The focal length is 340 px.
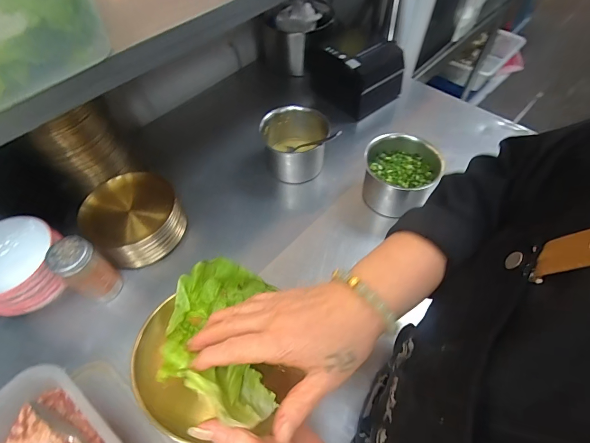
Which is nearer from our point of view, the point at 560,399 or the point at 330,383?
the point at 560,399

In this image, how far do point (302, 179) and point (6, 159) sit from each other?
20.00 inches

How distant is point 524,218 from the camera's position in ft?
0.81

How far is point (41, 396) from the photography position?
0.42 metres

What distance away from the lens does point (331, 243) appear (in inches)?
24.51

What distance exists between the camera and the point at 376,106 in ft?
2.64

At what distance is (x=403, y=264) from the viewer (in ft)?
0.91

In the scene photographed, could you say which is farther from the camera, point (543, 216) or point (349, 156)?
point (349, 156)

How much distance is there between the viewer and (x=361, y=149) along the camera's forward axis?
2.486 feet

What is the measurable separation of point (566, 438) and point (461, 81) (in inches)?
77.77

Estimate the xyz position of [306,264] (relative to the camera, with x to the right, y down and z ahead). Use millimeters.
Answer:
(21, 76, 604)

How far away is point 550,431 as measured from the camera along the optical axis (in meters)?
0.16

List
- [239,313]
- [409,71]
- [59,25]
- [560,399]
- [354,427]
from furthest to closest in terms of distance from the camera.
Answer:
[409,71] → [354,427] → [59,25] → [239,313] → [560,399]

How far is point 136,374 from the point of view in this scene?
0.29 m

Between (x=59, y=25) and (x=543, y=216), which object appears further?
(x=59, y=25)

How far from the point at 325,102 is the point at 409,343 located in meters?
0.67

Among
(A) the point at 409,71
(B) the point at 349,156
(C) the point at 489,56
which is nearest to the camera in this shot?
(B) the point at 349,156

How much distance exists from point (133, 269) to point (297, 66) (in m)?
0.65

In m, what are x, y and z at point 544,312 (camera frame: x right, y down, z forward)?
(0.132, 0.048, 0.180)

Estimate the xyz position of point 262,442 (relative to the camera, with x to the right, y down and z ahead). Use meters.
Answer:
(-0.024, 0.164, 0.252)

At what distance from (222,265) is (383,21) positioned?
92.8cm

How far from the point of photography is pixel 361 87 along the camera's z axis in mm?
748

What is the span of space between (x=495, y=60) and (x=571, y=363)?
2076 millimetres
